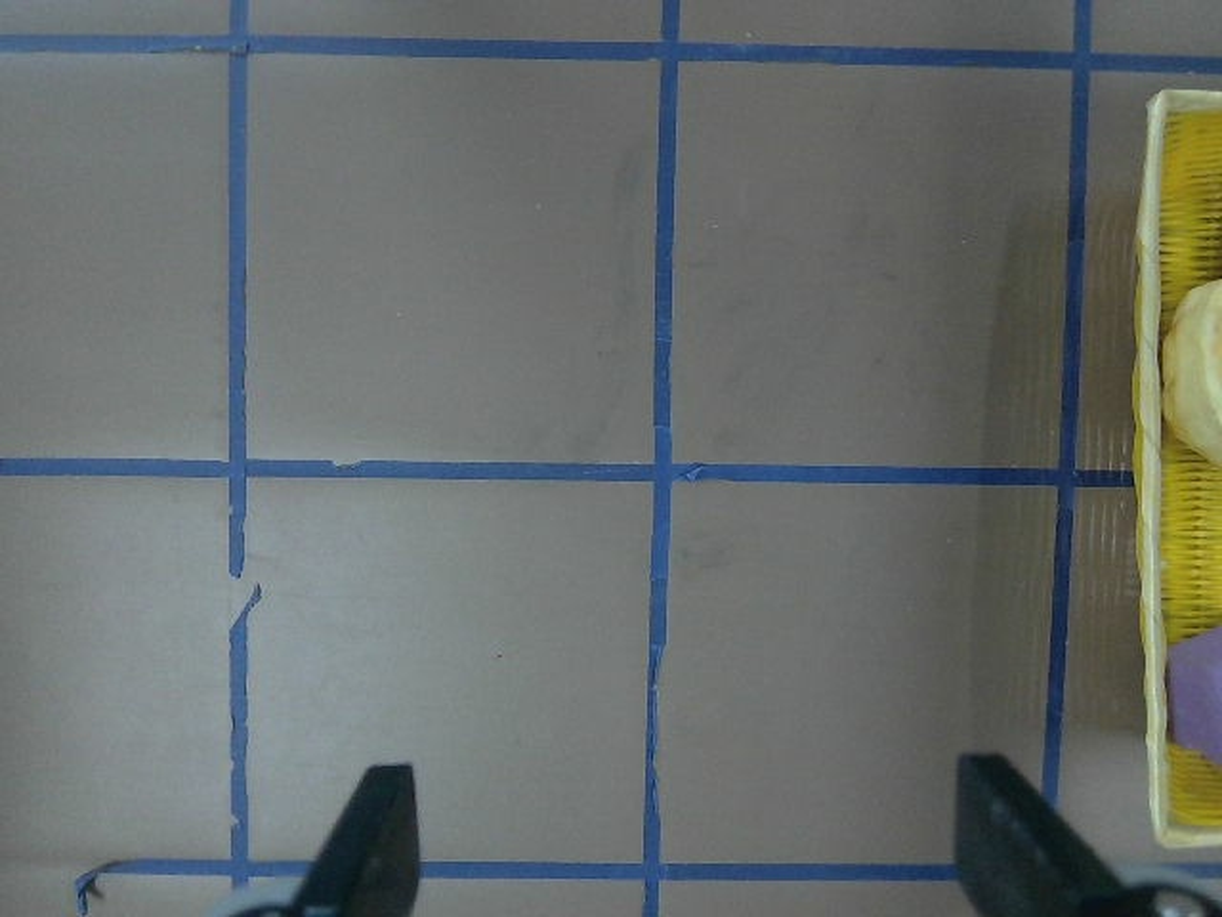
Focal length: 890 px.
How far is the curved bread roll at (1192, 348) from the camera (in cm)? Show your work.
Physical size ~ 8.4 cm
Edges: (1192, 291), (1192, 446)
Size in the image = 446 - 291 = 155 px
Depth = focal length * physical size / size in the image = 890 * 8.4 / 155 = 48.2 cm
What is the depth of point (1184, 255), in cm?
49.9
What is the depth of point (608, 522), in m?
0.512
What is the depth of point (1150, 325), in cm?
46.4
